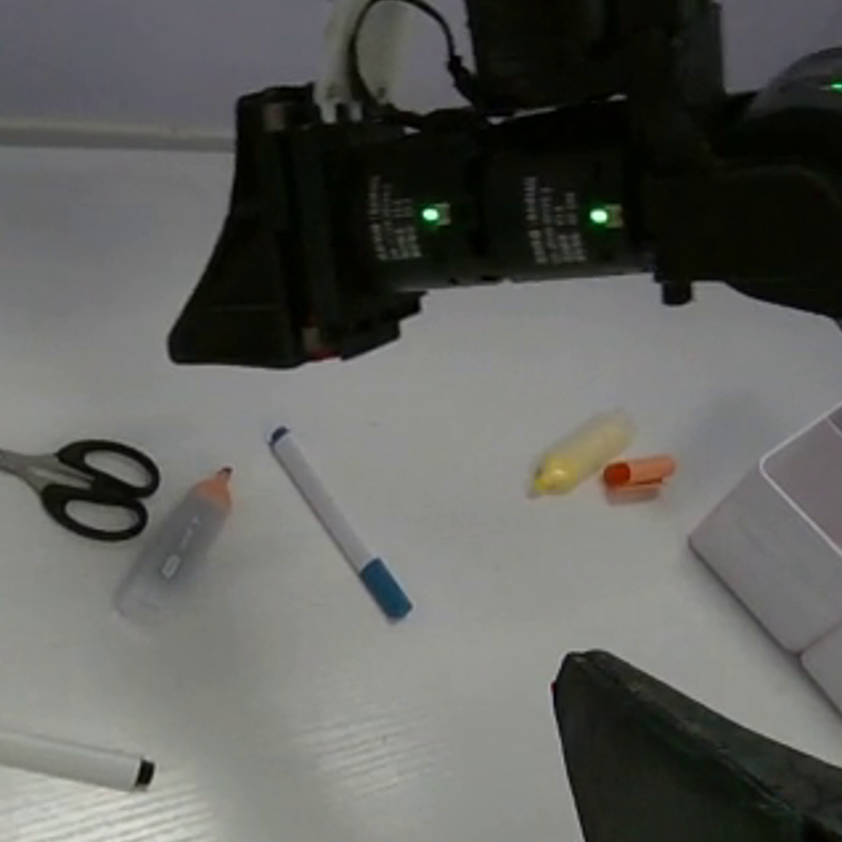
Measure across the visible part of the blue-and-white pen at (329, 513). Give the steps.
Real size ≈ 12.3 cm
Edge pixels: (272, 432), (404, 617)
Size in the image = √((404 − 272)² + (617 − 432)²) = 227 px
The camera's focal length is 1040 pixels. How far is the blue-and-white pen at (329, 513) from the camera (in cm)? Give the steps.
Distance = focal length × real size ÷ size in the image = 1040 × 12.3 ÷ 227 = 56.4 cm
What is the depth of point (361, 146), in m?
0.368
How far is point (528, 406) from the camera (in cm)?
63.8
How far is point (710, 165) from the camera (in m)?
0.300
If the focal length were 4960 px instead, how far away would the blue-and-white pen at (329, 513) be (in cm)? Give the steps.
Distance = focal length × real size ÷ size in the image = 4960 × 12.3 ÷ 227 = 268.8 cm
